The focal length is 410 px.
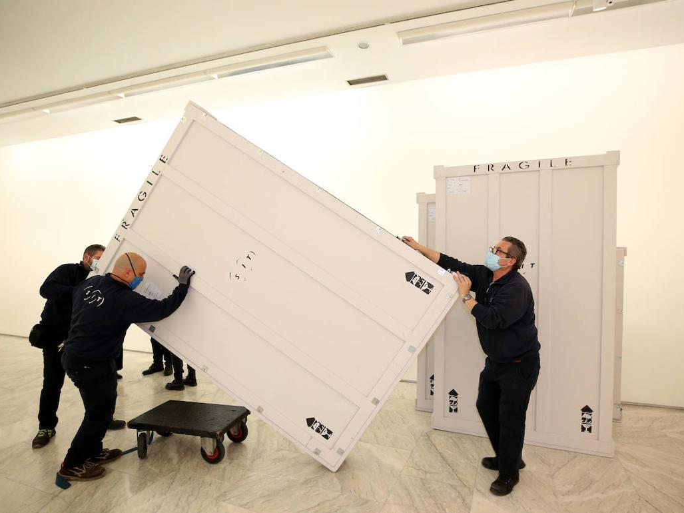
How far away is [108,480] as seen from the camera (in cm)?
307

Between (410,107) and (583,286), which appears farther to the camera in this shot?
(410,107)

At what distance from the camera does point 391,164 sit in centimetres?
537

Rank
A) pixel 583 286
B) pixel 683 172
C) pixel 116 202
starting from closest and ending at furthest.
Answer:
pixel 583 286 → pixel 683 172 → pixel 116 202

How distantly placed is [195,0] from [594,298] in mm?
4239

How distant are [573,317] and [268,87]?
4.55m

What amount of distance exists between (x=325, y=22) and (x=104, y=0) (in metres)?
1.94

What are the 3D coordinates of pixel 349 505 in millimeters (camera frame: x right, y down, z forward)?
(50, 1648, 2711)

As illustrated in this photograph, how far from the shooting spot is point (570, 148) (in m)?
4.57

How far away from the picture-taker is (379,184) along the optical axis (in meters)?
5.44

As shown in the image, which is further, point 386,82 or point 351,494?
point 386,82

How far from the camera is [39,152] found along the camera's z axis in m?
8.01

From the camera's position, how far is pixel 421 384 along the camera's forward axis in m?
4.28

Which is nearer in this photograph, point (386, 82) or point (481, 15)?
point (481, 15)

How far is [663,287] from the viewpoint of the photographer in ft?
14.0

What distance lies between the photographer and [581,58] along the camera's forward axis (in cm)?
451

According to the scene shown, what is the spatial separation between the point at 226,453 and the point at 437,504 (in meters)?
1.77

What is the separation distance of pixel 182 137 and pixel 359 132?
287 centimetres

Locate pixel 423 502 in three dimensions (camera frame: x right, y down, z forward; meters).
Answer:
(0.55, 1.65, 2.73)

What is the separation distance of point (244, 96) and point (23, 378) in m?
4.90

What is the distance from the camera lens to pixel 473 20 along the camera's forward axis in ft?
12.5

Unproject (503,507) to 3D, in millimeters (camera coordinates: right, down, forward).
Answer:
(1057, 1642, 2658)

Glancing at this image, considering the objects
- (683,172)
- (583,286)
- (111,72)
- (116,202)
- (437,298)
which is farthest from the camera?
(116,202)
